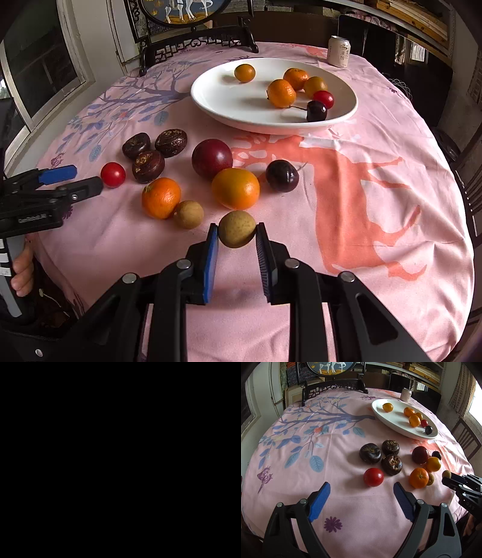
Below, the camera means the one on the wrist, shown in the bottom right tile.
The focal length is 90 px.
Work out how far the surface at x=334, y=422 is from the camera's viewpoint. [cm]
24.5 cm
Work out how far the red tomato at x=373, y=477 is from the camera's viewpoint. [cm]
13.1 cm
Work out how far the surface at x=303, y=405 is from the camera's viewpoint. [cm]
33.9 cm
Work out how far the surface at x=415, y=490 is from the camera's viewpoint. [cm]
14.5 cm
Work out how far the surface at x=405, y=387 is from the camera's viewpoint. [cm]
188.5 cm
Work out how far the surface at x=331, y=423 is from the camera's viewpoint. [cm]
24.4 cm
